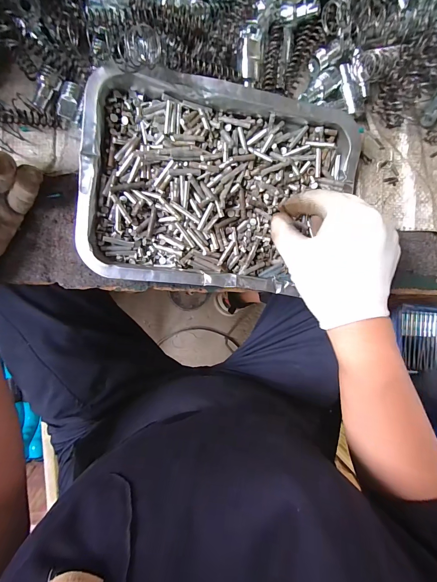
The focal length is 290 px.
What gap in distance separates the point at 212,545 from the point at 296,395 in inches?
11.65

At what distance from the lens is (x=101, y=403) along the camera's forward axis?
0.404 m

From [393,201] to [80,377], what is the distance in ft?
1.461

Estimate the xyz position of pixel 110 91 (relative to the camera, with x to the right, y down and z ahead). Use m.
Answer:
(-0.093, -0.173, 0.252)

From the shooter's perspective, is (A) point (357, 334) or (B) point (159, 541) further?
(A) point (357, 334)

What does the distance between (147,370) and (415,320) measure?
0.601 metres

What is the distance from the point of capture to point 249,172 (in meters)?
0.273

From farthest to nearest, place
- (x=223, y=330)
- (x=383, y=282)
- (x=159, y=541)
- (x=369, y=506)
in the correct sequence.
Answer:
(x=223, y=330), (x=369, y=506), (x=383, y=282), (x=159, y=541)

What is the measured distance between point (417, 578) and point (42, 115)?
1.525 ft

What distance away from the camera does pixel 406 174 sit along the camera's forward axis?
32.1cm

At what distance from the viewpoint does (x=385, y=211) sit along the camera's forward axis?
323 mm

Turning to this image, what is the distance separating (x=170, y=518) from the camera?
0.638ft

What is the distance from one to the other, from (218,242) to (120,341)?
9.58 inches

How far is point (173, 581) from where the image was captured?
167 mm

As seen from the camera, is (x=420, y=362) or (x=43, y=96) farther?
(x=420, y=362)

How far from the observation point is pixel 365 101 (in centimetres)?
30.5

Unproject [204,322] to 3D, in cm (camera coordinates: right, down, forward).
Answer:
(-4.3, 9.5, 87.9)

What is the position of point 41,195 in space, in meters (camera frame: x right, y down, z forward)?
(-0.163, -0.088, 0.268)

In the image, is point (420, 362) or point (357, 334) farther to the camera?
point (420, 362)

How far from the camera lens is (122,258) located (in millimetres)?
278

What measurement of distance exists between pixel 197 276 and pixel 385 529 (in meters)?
0.256

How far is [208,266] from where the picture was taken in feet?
0.927

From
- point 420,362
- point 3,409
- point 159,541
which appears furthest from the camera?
point 420,362
